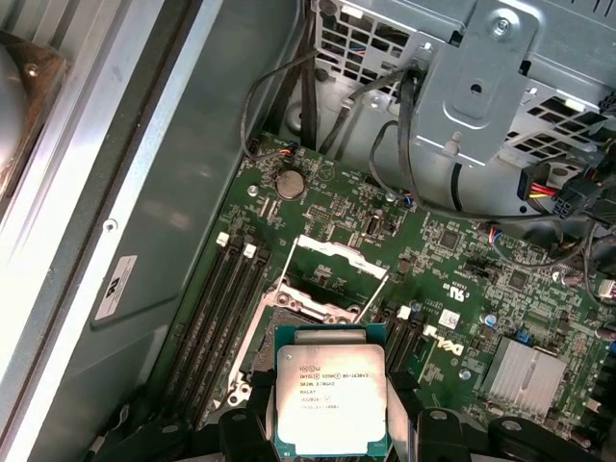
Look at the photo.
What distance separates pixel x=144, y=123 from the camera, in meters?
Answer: Approximately 0.132 m.
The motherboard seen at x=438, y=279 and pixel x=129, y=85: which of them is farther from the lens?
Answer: My answer is the motherboard seen at x=438, y=279.
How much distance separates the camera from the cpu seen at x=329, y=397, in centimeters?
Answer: 14.4 cm or so.
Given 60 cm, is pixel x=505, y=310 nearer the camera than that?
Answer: yes
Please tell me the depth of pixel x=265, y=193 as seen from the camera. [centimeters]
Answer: About 28.0 cm.
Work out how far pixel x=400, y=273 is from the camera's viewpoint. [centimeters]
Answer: The depth is 27.8 cm.
